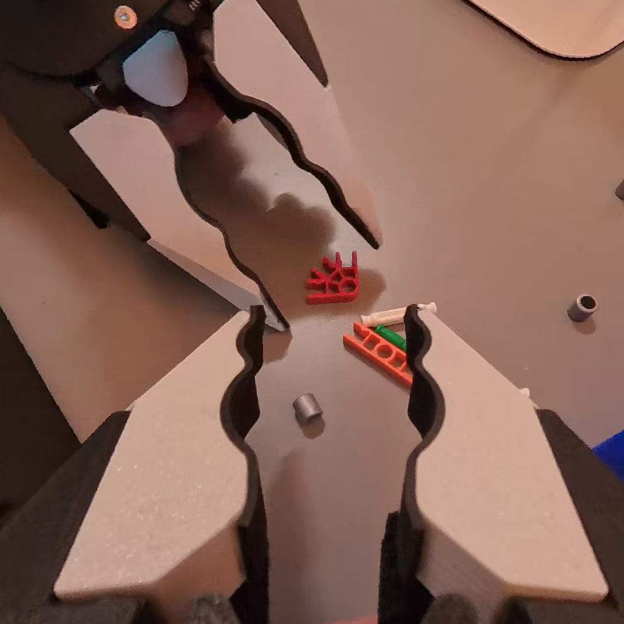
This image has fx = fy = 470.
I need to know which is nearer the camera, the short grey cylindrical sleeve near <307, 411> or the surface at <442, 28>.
short grey cylindrical sleeve near <307, 411>
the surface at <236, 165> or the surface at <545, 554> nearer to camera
surface at <545, 554>
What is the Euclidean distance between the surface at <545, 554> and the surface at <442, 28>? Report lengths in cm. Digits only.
31.6
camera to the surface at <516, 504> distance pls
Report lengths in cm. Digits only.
6.9
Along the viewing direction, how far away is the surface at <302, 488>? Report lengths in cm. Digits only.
17.5
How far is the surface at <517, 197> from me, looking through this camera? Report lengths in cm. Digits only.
23.5
